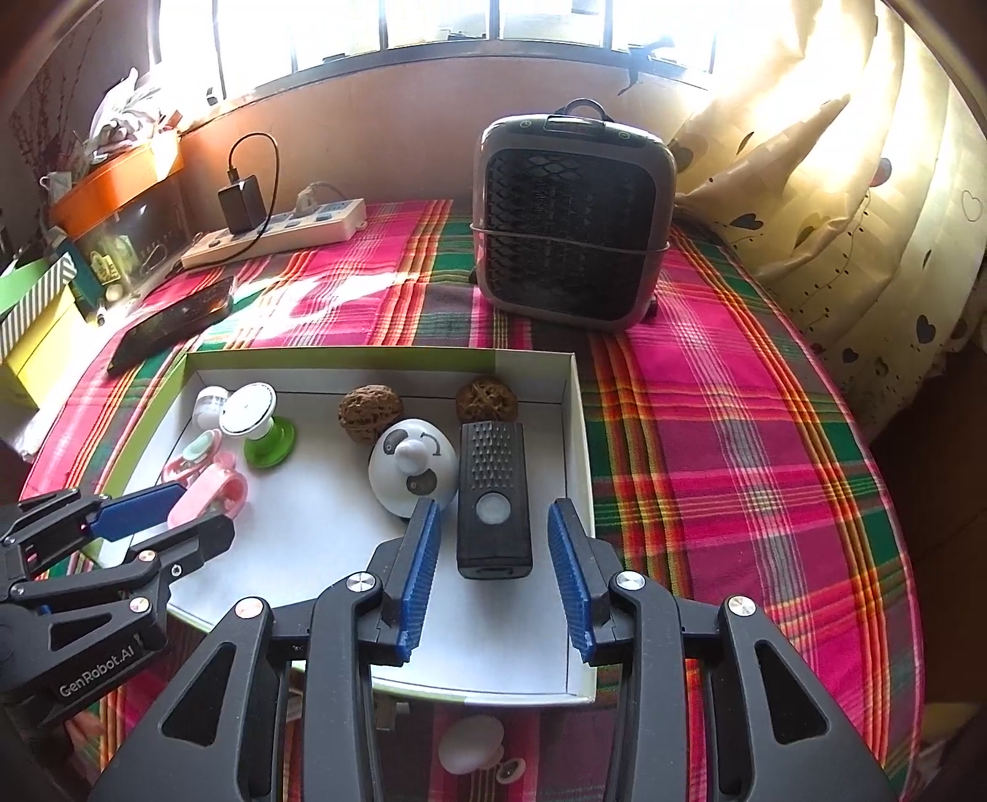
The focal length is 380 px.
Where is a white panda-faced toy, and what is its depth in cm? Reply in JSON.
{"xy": [412, 461], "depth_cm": 15.2}
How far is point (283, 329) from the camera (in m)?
0.250
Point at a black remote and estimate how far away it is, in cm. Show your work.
Location: (491, 527)
Edges: (459, 500), (527, 500)
Size in pixels = 527 - 459 = 68 px
Physical size ≈ 2.6 cm
Depth = focal length × physical size / size in pixels = 380 × 2.6 / 68 = 14.5 cm
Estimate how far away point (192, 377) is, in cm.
19.3
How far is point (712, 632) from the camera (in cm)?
6.2
